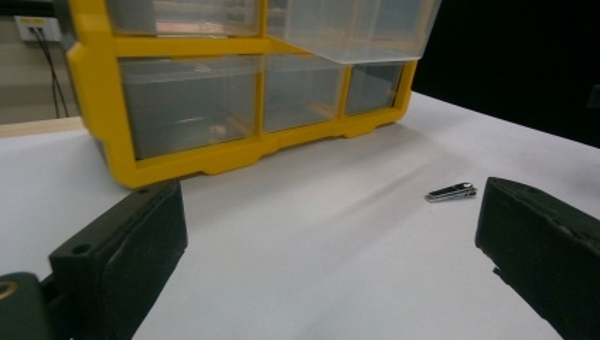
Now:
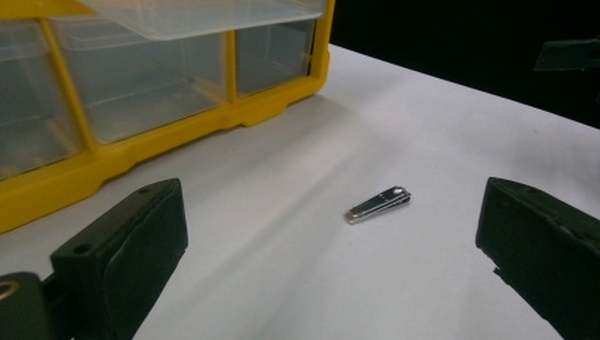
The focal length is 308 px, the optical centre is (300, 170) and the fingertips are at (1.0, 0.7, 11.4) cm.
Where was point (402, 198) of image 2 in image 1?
[469, 190]
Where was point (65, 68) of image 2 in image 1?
[263, 82]
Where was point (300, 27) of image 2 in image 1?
[385, 76]
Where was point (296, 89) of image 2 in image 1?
[383, 116]
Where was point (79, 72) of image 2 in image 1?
[267, 86]
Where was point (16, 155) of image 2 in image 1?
[216, 132]
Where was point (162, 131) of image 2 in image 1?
[296, 130]
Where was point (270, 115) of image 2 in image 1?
[363, 132]
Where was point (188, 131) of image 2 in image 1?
[310, 133]
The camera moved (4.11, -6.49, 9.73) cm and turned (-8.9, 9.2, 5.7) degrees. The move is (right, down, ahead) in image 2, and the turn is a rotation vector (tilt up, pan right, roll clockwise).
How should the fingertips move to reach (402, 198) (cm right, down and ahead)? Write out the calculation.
In image 1: (469, 190)
Lens distortion: small
Corrected for the turn = (469, 190) rotated by (8.9, -9.2, -5.7) degrees = (409, 129)
Shift in y = 129 - 198 = -69 px
Pixels from centre = 129 - 170 = -41 px
Depth = (focal length × move down - pixels from centre × move ahead) / shift = (308 × (-6.49) - (-41) × 9.73) / (-69) = (-1998.92 - (-398.93)) / (-69) = -1599.99 / (-69) = 23.2 cm
Right of the camera = (x - centre x) × depth / focal length = (402 - 300) × 23.2 / 308 = 7.7 cm
Down from the camera = (y - centre y) × depth / focal length = (198 - 170) × 23.2 / 308 = 2.1 cm
Offset = (right, down, depth) - fingertips = (7.7, 2.1, 23.2) - (1.0, 0.7, 11.4) = (6.7, 1.4, 11.8) cm
If I closed now, would that point be between the fingertips? no
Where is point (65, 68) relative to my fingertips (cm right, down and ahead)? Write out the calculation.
In image 1: (263, 82)
Lens distortion: small
Corrected for the turn = (263, 82) rotated by (8.9, -9.2, -5.7) degrees = (195, 30)
Shift in x = 195 - 65 = 130 px
Pixels from centre = 195 - 300 = -105 px
Depth = (focal length × move right - pixels from centre × move ahead) / shift = (308 × 4.11 - (-105) × 9.73) / 130 = (1265.88 - (-1021.65)) / 130 = 2287.53 / 130 = 17.6 cm
Right of the camera = (x - centre x) × depth / focal length = (65 - 300) × 17.6 / 308 = -13.4 cm
Down from the camera = (y - centre y) × depth / focal length = (68 - 170) × 17.6 / 308 = -5.8 cm
Offset = (right, down, depth) - fingertips = (-13.4, -5.8, 17.6) - (1.0, 0.7, 11.4) = (-14.4, -6.5, 6.2) cm
If I closed now, would that point be between the fingertips? no
